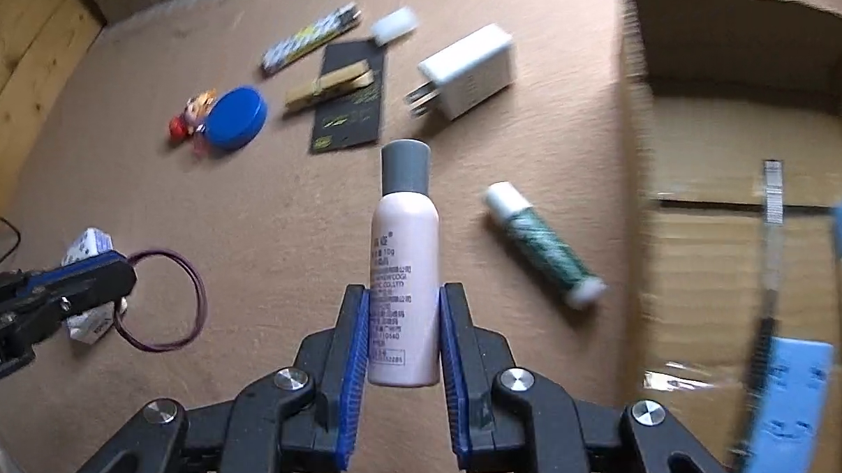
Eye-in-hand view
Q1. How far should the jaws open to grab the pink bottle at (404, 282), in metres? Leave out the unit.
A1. 0.019

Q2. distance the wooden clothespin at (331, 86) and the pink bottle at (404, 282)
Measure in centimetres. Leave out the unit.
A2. 19.2

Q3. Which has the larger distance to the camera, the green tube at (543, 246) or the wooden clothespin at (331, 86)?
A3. wooden clothespin

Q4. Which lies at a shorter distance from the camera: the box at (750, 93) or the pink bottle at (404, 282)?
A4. pink bottle

